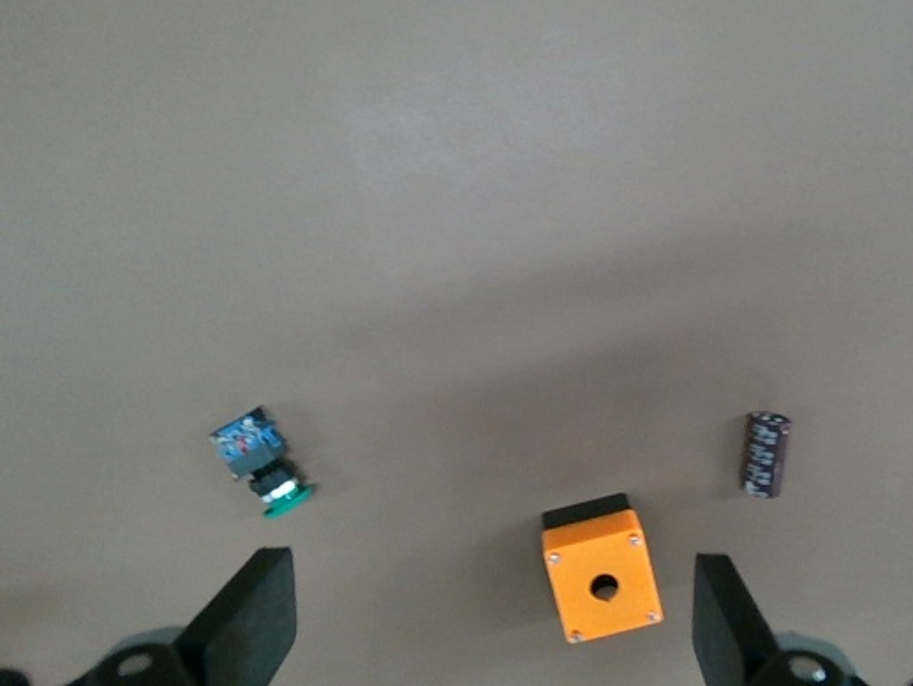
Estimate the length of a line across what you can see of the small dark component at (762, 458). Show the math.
Physical size ≈ 6.7 cm
Edges: (757, 496), (770, 413)
Size in pixels = √((770 - 757)² + (496 - 413)²) = 84 px
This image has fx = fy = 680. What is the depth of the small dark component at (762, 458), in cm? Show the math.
Depth = focal length · physical size / size in pixels = 680 · 6.7 / 84 = 54.2 cm
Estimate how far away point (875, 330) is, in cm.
53.3
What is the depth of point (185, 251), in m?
0.50
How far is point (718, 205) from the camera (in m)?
0.51
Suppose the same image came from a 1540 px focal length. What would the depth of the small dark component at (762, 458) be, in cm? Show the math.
Depth = focal length · physical size / size in pixels = 1540 · 6.7 / 84 = 122.8 cm
